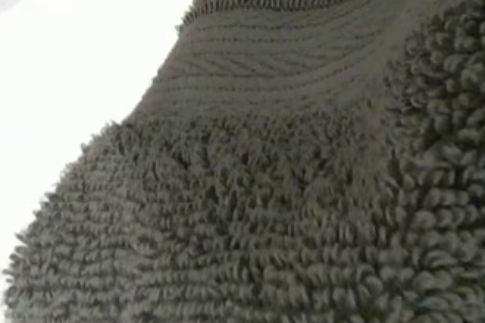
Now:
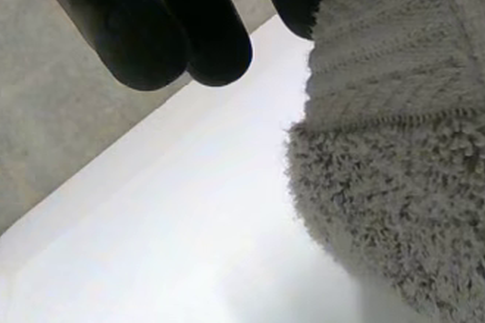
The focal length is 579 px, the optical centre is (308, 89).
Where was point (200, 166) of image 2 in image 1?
[52, 13]
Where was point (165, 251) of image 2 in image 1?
out of view
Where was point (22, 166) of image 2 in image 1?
out of view
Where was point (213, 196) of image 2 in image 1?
[47, 45]
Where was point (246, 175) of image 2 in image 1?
[85, 25]
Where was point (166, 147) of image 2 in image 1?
out of view
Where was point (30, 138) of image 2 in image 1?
out of view
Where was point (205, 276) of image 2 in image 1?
out of view
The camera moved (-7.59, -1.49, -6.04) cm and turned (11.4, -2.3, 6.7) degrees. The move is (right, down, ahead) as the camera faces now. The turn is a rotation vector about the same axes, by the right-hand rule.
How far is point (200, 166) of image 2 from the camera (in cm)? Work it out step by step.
Match in image 1: (52, 13)
Lens distortion: small
Without the rotation = (52, 13) rotated by (-11.4, 2.3, -6.7) degrees = (79, 157)
Parallax in x = 79 - 200 = -121 px
Pixels from centre = 79 - 308 = -229 px
Depth = (focal length · move right - pixels from centre · move ahead) / parallax = (579 · (-7.59) - (-229) · (-6.04)) / (-121) = (-4394.61 - 1383.16) / (-121) = -5777.77 / (-121) = 47.8 cm
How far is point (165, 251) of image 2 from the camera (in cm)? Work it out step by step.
Match in image 1: out of view, so can't triangulate
Estimated depth ≈ 39.2 cm
